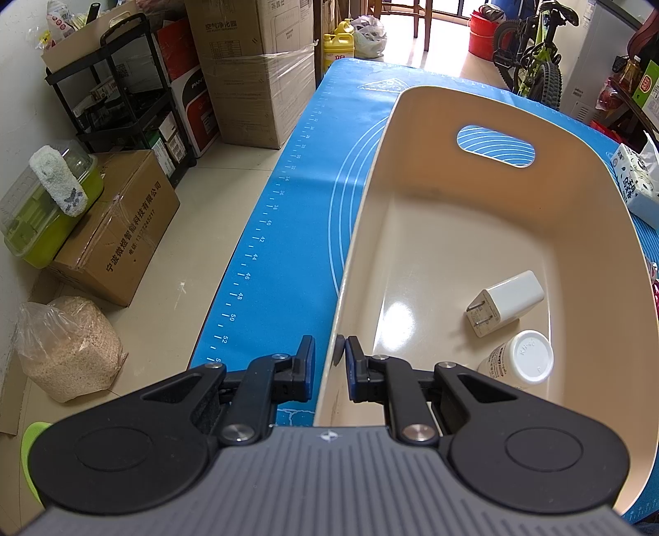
[request] what is distance of the spot at (271,220) to the camera
A) 288 mm B) 505 mm
[reply] A)
[request] Give the depth of the spot at (251,56) relative to the camera.
A) 697 mm B) 378 mm C) 205 mm
[reply] A)
[request] Under 40 mm from the camera, the spot at (140,397)?
A) No B) Yes
[reply] A)
[request] What's the distance between the spot at (458,33) and the spot at (140,397)?
A) 4058 mm B) 2875 mm C) 5728 mm
[reply] B)
